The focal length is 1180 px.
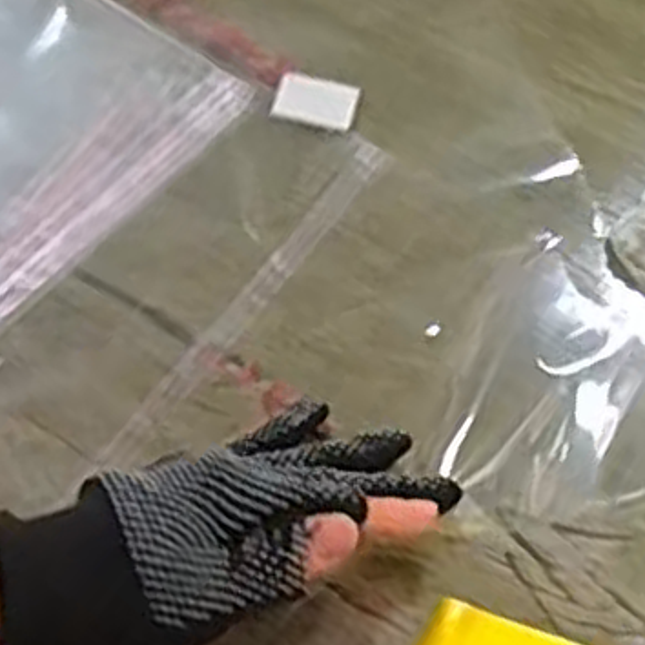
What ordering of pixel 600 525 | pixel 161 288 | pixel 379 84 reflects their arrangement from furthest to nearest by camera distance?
pixel 379 84
pixel 161 288
pixel 600 525

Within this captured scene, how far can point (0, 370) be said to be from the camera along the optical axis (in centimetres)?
50.5

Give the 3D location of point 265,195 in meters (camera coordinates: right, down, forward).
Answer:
(-0.027, -0.060, 0.554)

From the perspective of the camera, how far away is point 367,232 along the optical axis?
0.548 meters

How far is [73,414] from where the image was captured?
1.633 ft

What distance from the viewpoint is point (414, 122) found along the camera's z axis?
1.904 feet

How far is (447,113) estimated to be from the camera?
0.585 metres

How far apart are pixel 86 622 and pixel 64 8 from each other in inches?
13.56

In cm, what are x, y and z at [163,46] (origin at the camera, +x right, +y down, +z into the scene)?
(-8.1, -13.9, 58.9)

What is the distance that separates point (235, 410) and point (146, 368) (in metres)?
0.043

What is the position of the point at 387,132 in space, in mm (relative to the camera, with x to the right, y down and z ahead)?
(32, -94, 576)

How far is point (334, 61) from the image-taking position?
605 mm

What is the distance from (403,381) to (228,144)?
0.483ft

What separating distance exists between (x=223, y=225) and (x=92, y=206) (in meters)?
0.061

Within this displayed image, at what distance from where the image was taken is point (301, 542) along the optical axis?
0.398 m

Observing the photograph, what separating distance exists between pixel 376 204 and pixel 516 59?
0.126 m

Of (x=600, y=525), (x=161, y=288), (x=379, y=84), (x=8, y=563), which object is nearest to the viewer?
(x=8, y=563)

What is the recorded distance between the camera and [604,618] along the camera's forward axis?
464mm

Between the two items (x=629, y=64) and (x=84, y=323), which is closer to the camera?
(x=84, y=323)

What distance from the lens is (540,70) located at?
23.87 inches

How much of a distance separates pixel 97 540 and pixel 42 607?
0.089 feet

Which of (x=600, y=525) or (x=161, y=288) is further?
(x=161, y=288)

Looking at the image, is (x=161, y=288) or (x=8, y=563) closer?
(x=8, y=563)
